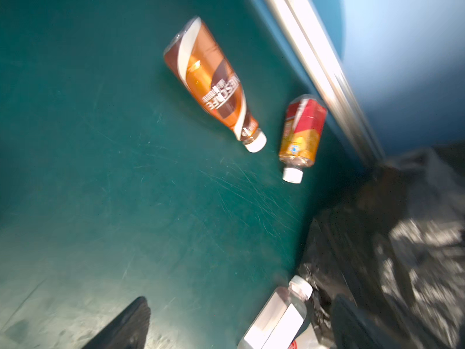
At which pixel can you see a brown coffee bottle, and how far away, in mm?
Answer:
211,87, 227 millimetres
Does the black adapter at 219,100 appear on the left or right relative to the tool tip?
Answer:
not found
